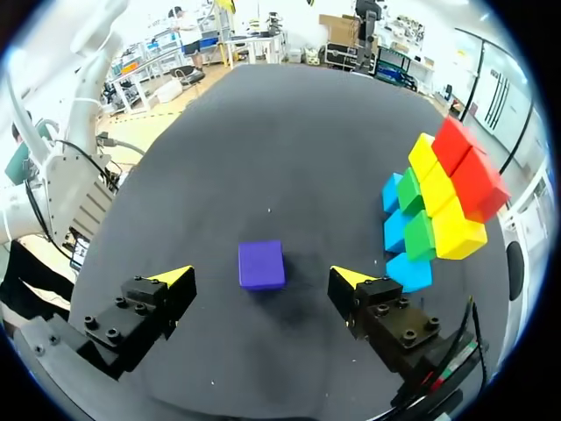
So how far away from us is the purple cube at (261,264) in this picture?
around 11.4cm

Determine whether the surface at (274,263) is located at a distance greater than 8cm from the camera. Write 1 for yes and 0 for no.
1

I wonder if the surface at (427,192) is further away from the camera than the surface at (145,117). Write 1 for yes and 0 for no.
0

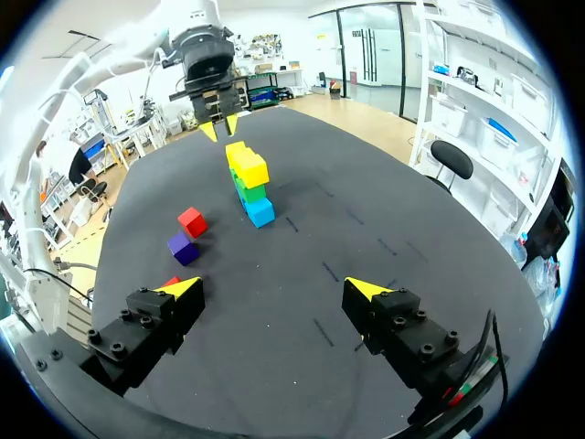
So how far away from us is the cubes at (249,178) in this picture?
around 23.4cm

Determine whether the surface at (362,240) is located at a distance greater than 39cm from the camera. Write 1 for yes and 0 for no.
0

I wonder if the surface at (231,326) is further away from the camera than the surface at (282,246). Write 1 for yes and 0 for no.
0

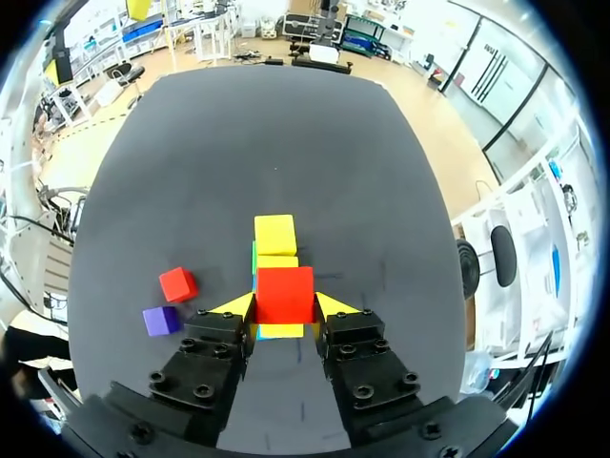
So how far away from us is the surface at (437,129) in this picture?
around 176.2cm

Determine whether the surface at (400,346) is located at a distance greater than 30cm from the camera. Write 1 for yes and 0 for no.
0

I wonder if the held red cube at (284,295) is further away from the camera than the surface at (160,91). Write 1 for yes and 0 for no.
0

